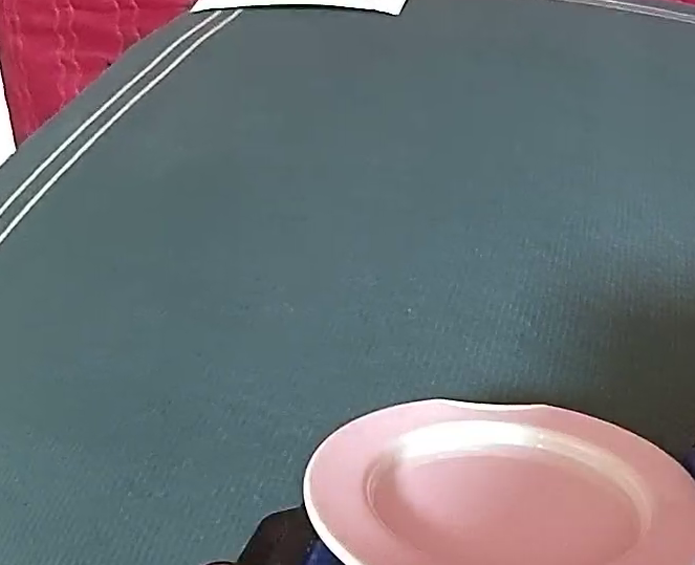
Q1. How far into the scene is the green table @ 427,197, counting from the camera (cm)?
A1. It's about 24.0 cm away.

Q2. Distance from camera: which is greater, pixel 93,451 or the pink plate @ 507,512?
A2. That would be pixel 93,451.

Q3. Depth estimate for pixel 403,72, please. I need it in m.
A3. That's 0.318 m.

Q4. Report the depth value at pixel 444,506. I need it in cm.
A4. 9.8 cm.

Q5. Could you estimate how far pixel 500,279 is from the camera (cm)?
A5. Pixel 500,279 sits about 20.4 cm away.

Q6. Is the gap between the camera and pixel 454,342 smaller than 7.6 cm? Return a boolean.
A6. false

